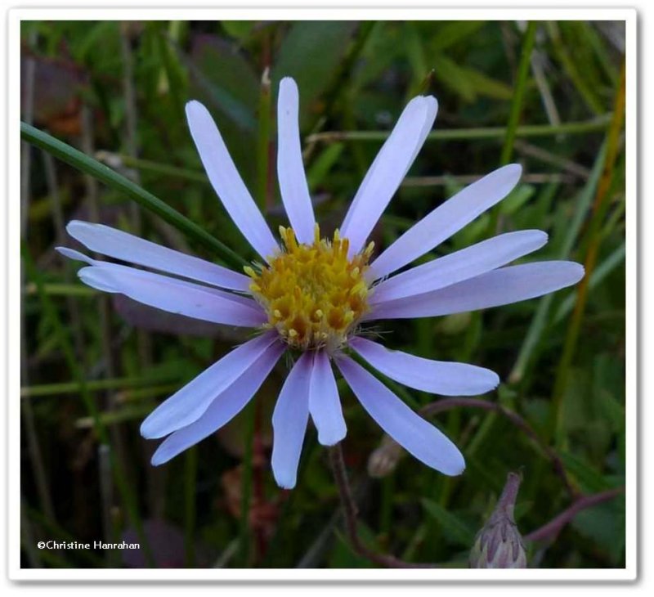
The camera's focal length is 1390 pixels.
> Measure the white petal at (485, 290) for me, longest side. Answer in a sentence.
It's about 1.5 cm long.
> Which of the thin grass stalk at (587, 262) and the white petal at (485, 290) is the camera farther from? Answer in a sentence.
The farther one is the thin grass stalk.
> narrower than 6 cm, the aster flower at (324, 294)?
Yes
